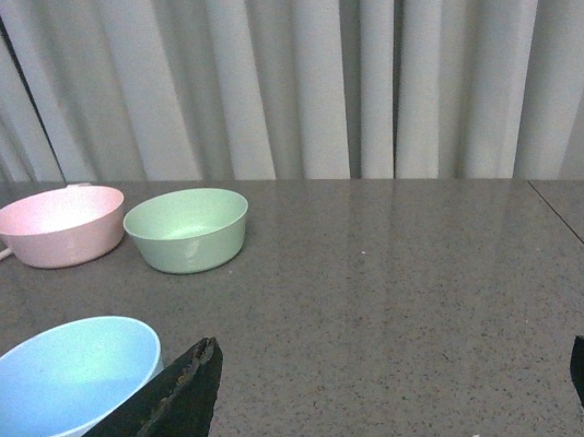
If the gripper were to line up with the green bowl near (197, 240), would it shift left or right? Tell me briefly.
Left, as far as I can tell.
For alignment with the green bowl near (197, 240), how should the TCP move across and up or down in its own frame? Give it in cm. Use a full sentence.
The gripper should go 14.3 centimeters to the left and 11.6 centimeters down.
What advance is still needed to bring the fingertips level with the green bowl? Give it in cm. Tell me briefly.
I'd say 25.9 centimeters.
